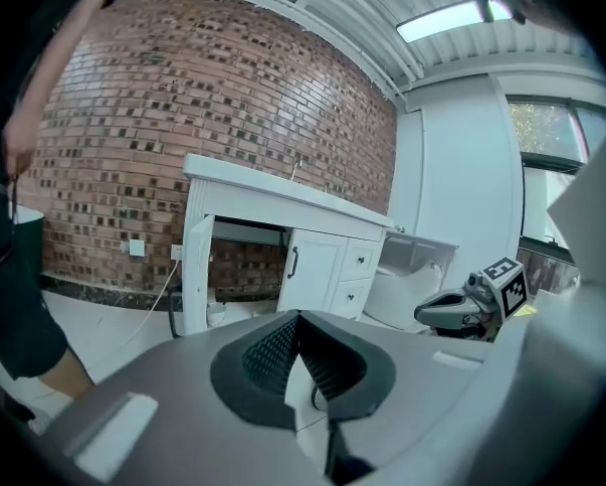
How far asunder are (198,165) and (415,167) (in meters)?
2.10

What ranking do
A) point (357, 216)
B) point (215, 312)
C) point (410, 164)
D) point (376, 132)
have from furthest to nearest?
point (410, 164), point (376, 132), point (357, 216), point (215, 312)

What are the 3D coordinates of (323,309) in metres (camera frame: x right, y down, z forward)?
(0.100, 0.329, 0.717)

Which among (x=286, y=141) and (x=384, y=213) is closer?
(x=286, y=141)

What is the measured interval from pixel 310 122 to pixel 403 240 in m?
1.50

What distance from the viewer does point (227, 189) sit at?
37.7 centimetres

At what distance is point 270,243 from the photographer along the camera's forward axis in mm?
980

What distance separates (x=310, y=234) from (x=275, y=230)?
457mm

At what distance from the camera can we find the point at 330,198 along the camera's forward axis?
1.727ft

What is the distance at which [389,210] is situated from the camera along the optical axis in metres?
1.73

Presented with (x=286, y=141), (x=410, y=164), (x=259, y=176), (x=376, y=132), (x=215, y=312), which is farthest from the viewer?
(x=410, y=164)

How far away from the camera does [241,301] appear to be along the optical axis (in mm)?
982

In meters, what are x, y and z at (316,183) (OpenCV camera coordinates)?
(0.099, -0.444, 1.083)

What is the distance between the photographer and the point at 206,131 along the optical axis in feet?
2.03

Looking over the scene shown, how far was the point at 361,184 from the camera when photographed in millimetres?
1371

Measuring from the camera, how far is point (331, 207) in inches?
21.25

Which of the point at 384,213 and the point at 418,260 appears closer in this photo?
the point at 418,260

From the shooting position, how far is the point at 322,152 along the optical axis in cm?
104.8

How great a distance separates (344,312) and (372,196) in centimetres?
123.7

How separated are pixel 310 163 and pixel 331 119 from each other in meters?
0.47

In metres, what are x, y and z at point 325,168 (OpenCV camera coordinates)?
(0.174, -0.578, 1.097)

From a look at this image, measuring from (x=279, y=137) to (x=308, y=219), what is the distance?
69.1 cm

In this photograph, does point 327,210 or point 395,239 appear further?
point 395,239
